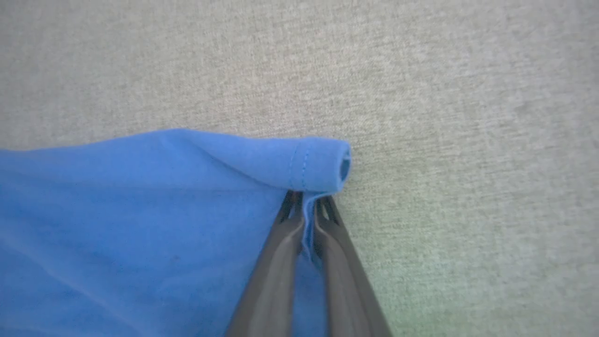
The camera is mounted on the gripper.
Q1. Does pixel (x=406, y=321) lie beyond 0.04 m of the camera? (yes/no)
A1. Yes.

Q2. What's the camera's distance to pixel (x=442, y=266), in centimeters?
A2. About 8.7 cm.

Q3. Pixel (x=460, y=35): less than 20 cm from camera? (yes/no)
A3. Yes.

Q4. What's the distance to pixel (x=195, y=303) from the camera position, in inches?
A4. About 3.8 in.

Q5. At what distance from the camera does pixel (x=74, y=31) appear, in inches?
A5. About 5.0 in.

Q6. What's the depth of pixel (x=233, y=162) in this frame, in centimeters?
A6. About 9.0 cm.

